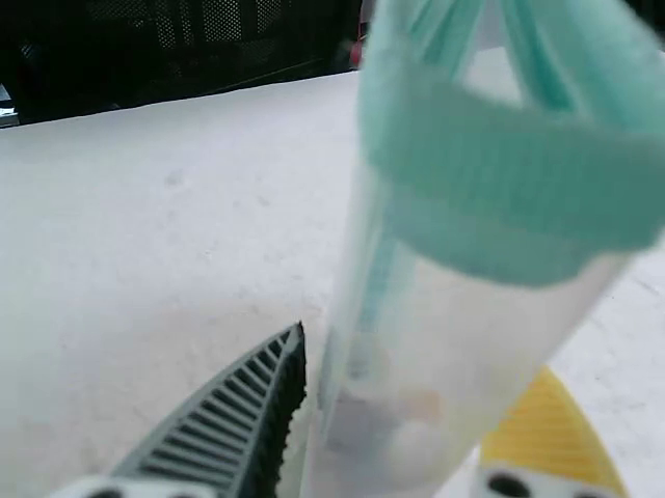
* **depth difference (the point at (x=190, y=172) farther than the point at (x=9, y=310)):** 96 mm.
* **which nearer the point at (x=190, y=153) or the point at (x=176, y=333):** The point at (x=176, y=333).
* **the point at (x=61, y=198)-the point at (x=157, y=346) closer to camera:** The point at (x=157, y=346).
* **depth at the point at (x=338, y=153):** 405 mm.
